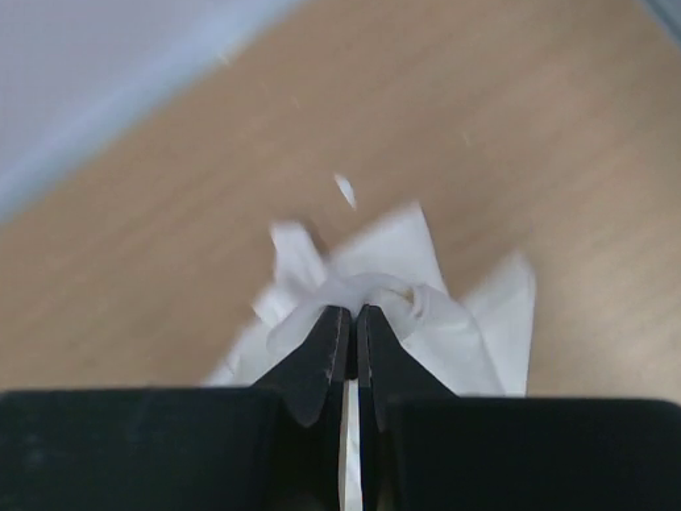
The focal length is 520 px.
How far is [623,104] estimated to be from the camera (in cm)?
44.1

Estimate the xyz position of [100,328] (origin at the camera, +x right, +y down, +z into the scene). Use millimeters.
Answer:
(-250, 76, 548)

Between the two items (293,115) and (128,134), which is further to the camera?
(128,134)

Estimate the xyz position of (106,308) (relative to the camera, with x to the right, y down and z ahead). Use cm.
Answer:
(-24.6, 5.6, 55.0)

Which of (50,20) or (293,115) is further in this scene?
(293,115)

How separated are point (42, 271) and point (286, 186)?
0.294 m

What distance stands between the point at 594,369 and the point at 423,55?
1.071 feet

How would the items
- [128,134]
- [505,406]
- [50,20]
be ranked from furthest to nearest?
[128,134]
[50,20]
[505,406]

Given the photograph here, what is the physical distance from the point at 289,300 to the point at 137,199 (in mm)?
206

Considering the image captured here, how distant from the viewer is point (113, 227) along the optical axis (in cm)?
56.1

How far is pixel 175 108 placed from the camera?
56.1 centimetres

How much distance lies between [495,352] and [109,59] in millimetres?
436

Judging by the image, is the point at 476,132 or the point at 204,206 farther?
the point at 204,206

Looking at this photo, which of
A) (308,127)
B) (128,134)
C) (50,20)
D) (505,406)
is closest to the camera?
(505,406)

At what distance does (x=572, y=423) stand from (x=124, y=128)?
61.1 cm

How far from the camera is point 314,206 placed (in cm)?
50.4

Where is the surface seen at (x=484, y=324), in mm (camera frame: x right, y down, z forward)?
(125, 60, 443)

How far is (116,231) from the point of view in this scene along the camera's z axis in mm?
559

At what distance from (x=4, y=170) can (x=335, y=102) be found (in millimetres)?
343

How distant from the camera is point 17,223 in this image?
23.43 inches

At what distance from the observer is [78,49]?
0.455m

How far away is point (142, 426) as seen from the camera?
3.4 cm

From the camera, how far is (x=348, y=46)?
0.518 m
